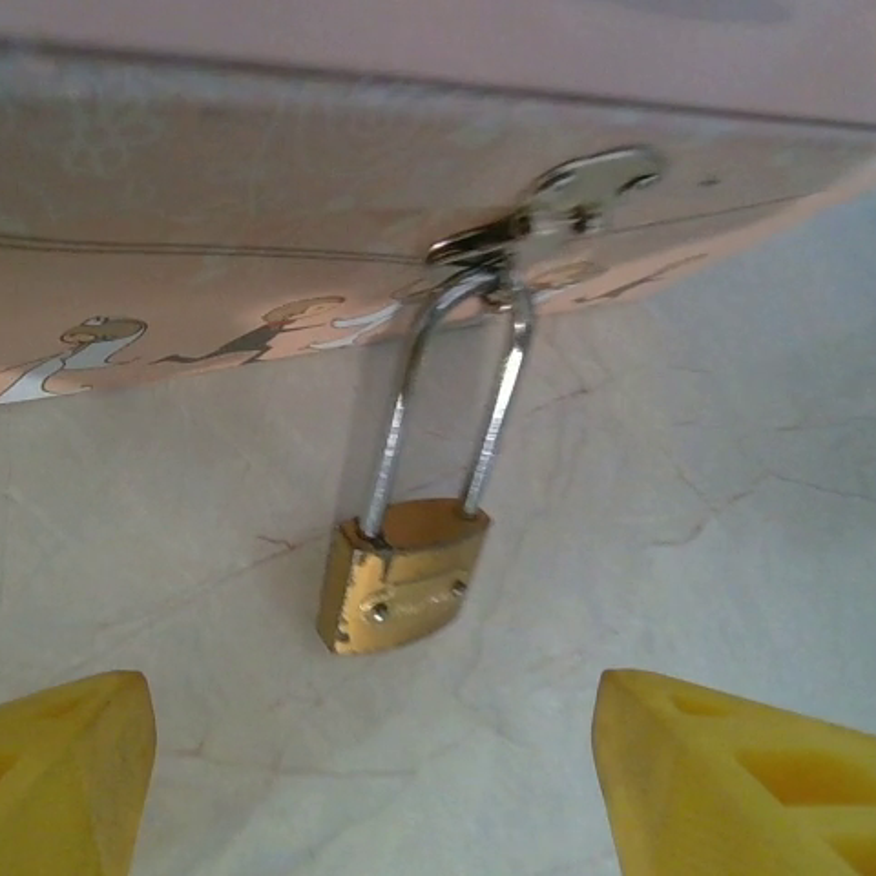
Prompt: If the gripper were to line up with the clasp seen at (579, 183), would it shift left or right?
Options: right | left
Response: right

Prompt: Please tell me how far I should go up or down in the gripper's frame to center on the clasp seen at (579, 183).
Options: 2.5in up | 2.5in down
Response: 2.5in up

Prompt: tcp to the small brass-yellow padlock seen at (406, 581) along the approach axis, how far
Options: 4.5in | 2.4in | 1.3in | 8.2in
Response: 1.3in

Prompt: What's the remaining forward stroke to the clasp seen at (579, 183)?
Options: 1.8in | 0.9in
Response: 0.9in

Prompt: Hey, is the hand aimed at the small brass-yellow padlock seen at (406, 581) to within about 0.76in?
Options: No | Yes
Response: Yes

